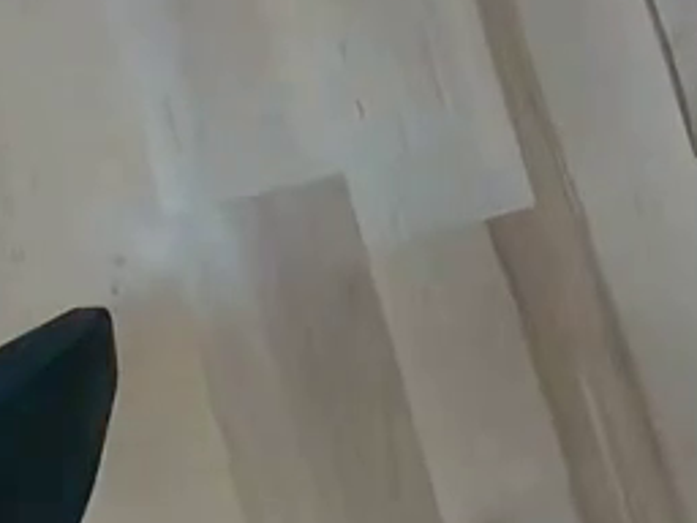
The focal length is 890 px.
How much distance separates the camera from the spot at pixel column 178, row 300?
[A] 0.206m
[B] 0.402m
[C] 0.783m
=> [A] 0.206m
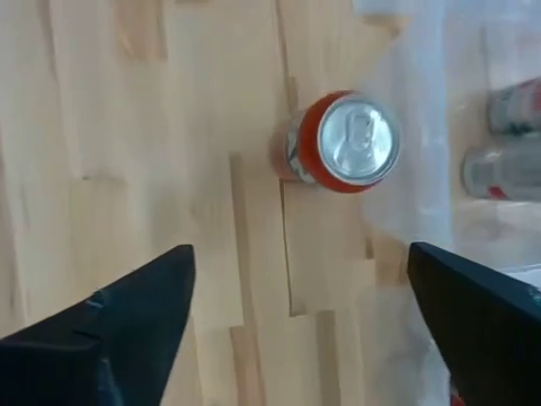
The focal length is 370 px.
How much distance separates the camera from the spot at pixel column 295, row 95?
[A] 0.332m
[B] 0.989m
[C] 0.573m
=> [A] 0.332m
